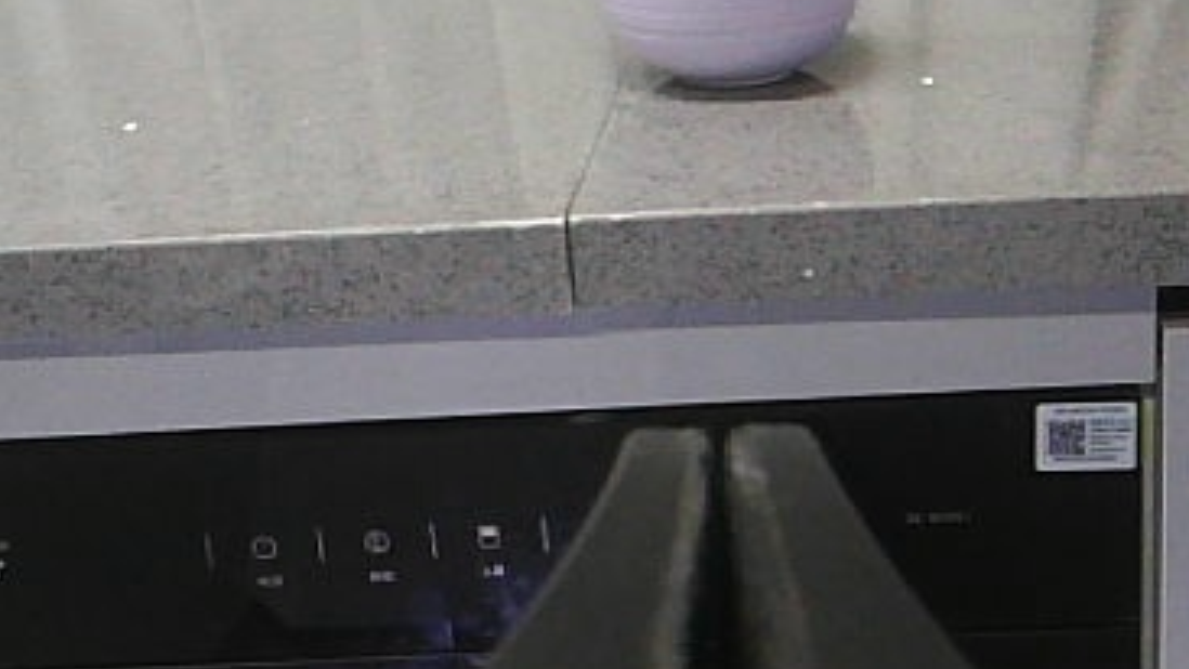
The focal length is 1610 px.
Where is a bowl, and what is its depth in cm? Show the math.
Pixel: (735, 8)
Endpoints: (602, 9), (852, 9)
Apparent span = 852 - 602 = 250 px
Physical span: about 11.8 cm
Depth = focal length * physical span / apparent span = 1610 * 11.8 / 250 = 76.0 cm
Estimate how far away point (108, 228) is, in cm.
64.6
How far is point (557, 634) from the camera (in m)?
0.087
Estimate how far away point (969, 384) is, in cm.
65.0
